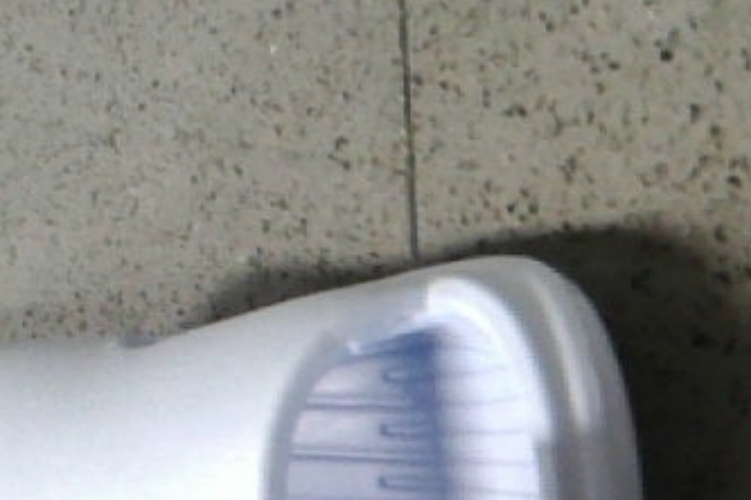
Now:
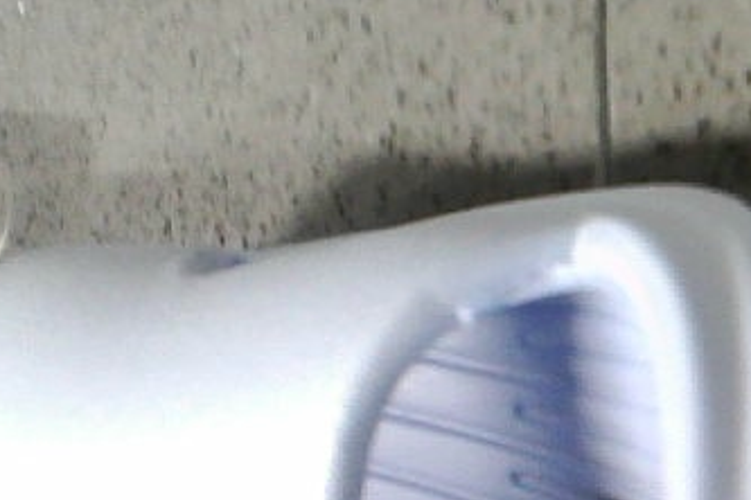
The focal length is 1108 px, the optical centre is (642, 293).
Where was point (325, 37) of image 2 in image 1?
[206, 180]
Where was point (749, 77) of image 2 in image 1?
[510, 209]
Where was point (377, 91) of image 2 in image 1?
[247, 222]
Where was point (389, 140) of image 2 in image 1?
[256, 260]
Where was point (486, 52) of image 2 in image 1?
[328, 191]
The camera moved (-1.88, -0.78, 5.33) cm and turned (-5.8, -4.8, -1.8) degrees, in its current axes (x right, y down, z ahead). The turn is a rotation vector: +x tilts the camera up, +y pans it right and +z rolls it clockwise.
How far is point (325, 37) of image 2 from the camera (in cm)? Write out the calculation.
Same point in image 1: (206, 180)
Lens distortion: small
Corrected for the turn = (206, 180) rotated by (5.8, 4.8, 1.8) degrees = (309, 58)
Parallax in y = 58 − 37 = 21 px
Pixels from centre = 58 − 293 = -235 px
Depth = (focal length × move down − pixels from centre × move ahead) ÷ parallax = (1108 × (-0.78) − (-235) × 5.33) ÷ 21 = (-864.24 − (-1252.55)) ÷ 21 = 388.31 ÷ 21 = 18.5 cm
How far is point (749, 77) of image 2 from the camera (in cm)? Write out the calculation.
Same point in image 1: (510, 209)
Lens distortion: small
Corrected for the turn = (510, 209) rotated by (5.8, 4.8, 1.8) degrees = (607, 93)
Parallax in x = 607 − 749 = -142 px
Pixels from centre = 607 − 642 = -35 px
Depth = (focal length × move right − pixels from centre × move ahead) ÷ parallax = (1108 × (-1.88) − (-35) × 5.33) ÷ (-142) = (-2083.04 − (-186.55)) ÷ (-142) = -1896.49 ÷ (-142) = 13.4 cm
